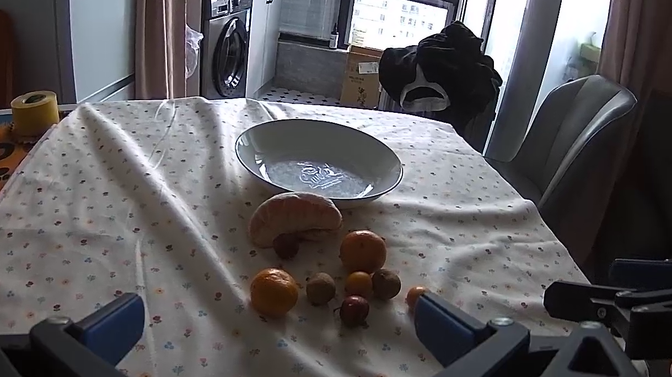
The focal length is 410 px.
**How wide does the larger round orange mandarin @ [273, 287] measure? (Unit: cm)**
About 4.0 cm

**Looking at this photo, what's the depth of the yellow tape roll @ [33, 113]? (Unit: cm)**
About 55.4 cm

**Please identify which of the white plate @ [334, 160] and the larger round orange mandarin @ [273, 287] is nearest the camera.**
The larger round orange mandarin

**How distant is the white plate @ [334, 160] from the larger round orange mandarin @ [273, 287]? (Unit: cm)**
About 27.9 cm

